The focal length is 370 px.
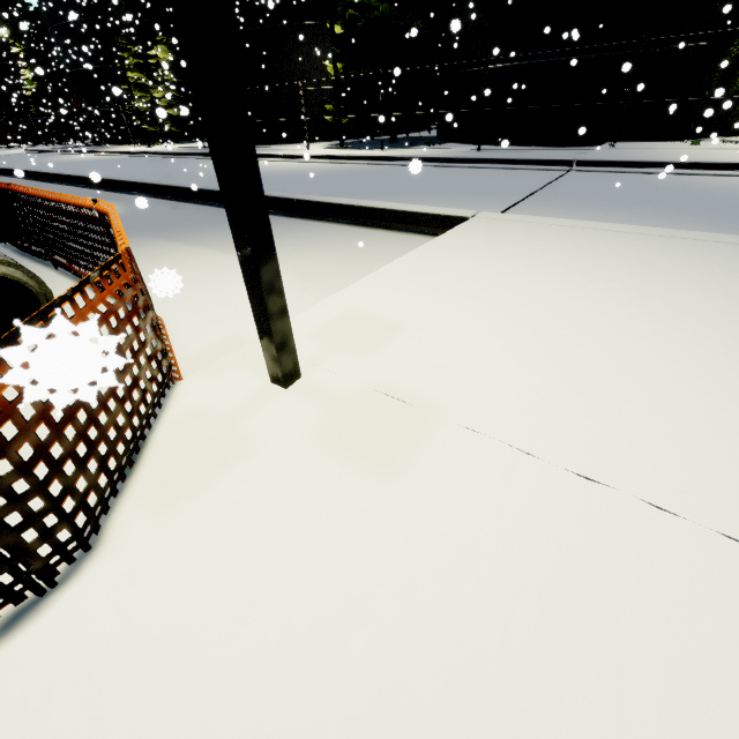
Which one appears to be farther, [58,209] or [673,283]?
[58,209]

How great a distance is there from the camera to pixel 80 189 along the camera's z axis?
1548 centimetres

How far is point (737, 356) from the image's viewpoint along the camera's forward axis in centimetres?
285

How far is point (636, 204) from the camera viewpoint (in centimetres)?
775

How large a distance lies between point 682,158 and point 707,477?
773 cm

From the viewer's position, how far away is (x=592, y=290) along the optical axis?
3912mm

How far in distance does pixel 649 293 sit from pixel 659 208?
5298 millimetres

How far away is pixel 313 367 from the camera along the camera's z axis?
3.04m

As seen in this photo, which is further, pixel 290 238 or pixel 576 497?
pixel 290 238

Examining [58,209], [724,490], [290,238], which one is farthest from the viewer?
[290,238]

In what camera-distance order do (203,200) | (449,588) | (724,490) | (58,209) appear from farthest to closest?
(203,200)
(58,209)
(724,490)
(449,588)

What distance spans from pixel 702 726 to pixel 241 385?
2.88m

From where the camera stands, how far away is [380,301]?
156 inches

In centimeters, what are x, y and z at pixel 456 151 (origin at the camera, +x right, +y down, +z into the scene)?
(387, -966, 1639)

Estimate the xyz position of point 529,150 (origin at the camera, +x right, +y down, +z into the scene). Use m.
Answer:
(6.60, -9.04, 15.26)

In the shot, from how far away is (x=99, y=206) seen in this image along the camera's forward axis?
3.60 m

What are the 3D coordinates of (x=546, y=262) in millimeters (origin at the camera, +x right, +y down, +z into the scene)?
(2213, -1334, 4613)

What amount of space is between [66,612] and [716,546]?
2.91 metres

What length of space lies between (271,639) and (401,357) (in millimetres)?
2093

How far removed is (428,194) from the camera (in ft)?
32.0

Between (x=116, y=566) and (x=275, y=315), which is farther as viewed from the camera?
(x=275, y=315)

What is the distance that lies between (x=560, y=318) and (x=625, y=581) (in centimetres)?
247

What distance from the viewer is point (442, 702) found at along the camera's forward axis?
4.27 ft
